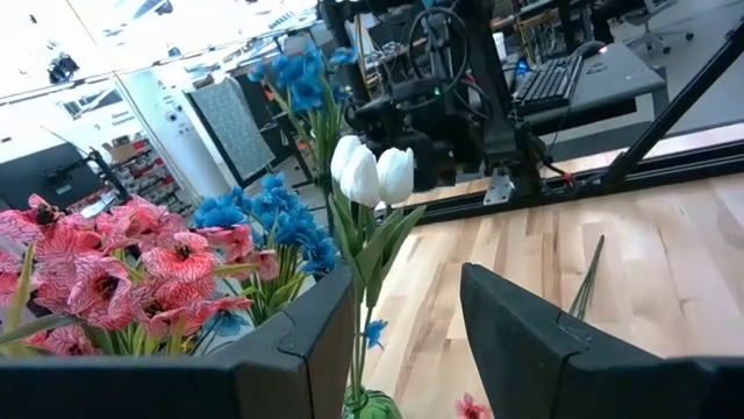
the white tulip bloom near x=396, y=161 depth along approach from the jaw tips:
19.5 centimeters.
